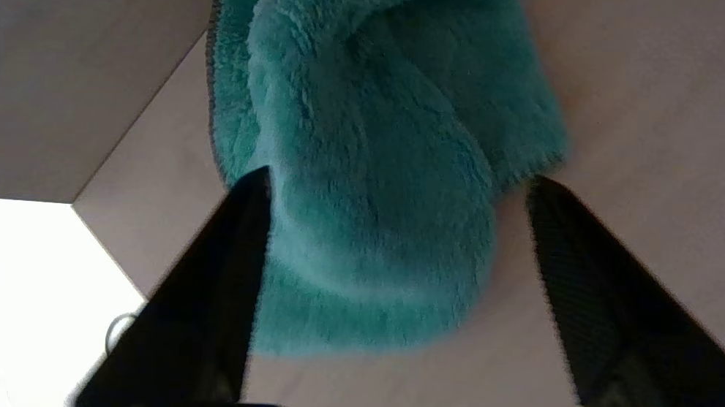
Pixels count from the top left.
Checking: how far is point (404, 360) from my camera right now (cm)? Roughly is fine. About 20cm.
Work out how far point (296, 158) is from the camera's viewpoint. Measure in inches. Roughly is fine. About 5in.
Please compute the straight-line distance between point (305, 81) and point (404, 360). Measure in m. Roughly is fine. About 0.12m.
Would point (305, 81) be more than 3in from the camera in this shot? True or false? True.
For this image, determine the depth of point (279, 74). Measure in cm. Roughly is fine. About 14cm.
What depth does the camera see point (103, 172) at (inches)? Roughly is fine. About 9in.
